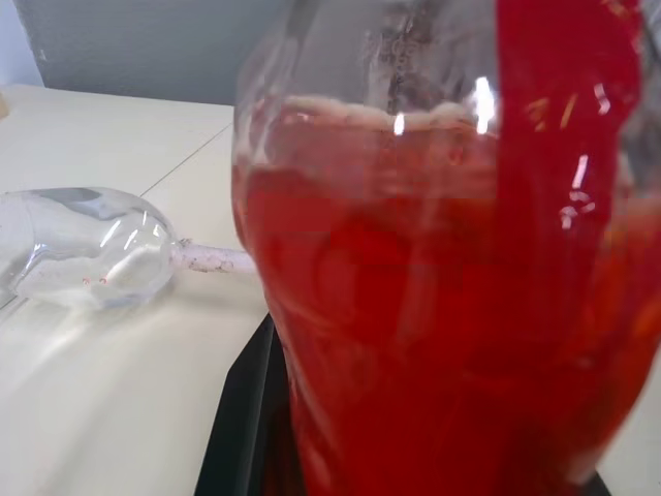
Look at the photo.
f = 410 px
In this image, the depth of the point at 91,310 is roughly 9.1 inches.
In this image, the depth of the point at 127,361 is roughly 8.1 inches.
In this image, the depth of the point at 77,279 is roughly 8.0 inches.
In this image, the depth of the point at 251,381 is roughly 2.7 inches.
